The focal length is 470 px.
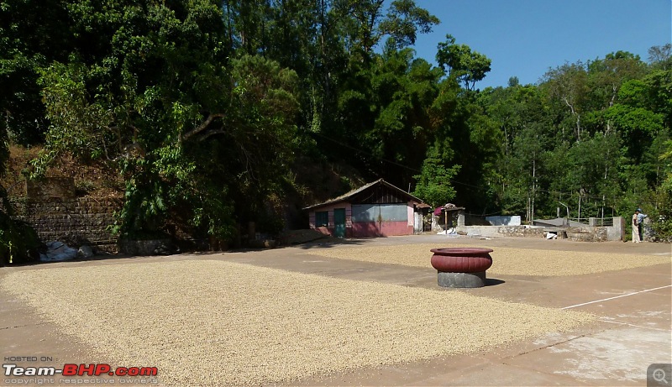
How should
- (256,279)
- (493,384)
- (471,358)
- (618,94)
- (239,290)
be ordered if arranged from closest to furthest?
1. (493,384)
2. (471,358)
3. (239,290)
4. (256,279)
5. (618,94)

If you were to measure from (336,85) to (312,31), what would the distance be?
4662mm

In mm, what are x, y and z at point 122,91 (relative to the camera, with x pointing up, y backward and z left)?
(4307, -20125, 9059)

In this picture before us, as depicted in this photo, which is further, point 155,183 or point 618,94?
point 618,94

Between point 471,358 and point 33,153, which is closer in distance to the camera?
point 471,358

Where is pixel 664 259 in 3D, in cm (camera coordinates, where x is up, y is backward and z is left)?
(-188, -1343, -928)

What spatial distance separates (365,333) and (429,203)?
28.4 m

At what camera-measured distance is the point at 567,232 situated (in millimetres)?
23656

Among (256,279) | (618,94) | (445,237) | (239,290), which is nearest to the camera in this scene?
(239,290)

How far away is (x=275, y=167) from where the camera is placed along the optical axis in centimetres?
2145

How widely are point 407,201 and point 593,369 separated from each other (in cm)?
2669

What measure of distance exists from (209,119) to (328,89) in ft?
62.0

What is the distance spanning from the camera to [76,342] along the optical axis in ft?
17.8

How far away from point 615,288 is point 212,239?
15.4 m

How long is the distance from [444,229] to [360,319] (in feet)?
84.0

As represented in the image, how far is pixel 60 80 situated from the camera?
16.8m

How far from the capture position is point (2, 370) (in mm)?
4531

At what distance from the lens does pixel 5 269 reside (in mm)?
14016

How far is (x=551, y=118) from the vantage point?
49719mm

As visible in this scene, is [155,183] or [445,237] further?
[445,237]

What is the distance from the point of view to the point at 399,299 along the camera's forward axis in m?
7.75

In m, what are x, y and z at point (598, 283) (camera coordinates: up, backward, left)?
(-1.79, -9.44, -5.22)

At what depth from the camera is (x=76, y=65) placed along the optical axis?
1802 cm
